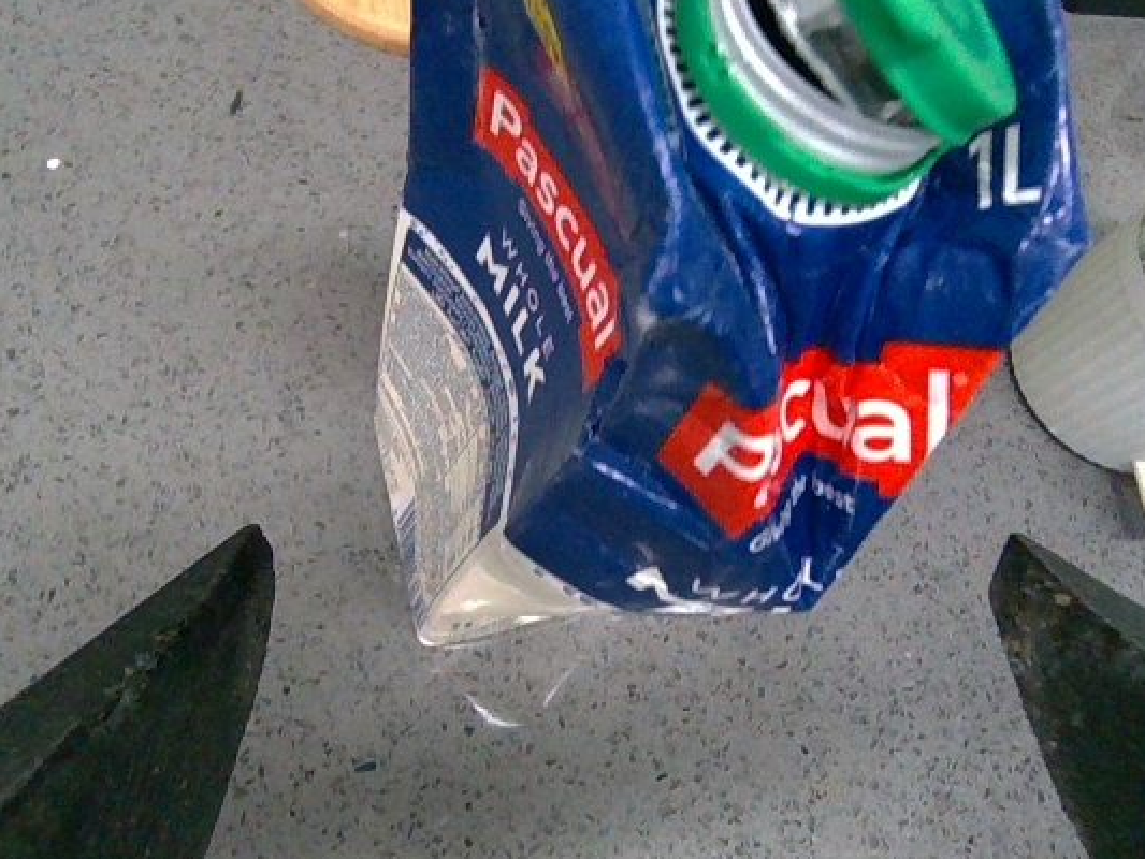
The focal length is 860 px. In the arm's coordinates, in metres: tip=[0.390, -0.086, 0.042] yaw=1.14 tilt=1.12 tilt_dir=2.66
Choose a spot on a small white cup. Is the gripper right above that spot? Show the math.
Small white cup: pixel (1126, 361)
Going straight down, the gripper lands at: (631, 562)
Error right in the image ~ 0.177 m
Error up in the image ~ 0.116 m
Image right, in the arm's axes = (cos(yaw), sin(yaw)) = (cos(1.14), sin(1.14)) = (0.418, 0.909)
Image up, in the arm's axes = (-sin(yaw), cos(yaw)) = (-0.909, 0.418)
Move = error right * image right + error up * image up = 0.177 * (0.418, 0.909) + 0.116 * (-0.909, 0.418) = (-0.031, 0.209) m
Target = tip + move = (0.390, -0.086) + (-0.031, 0.209) = (0.359, 0.123) m
Length of the move = sqrt((-0.031)**2 + 0.209**2) = 0.211 m
Lined up (within 0.02 m)? 0.211 >= 0.02, so no
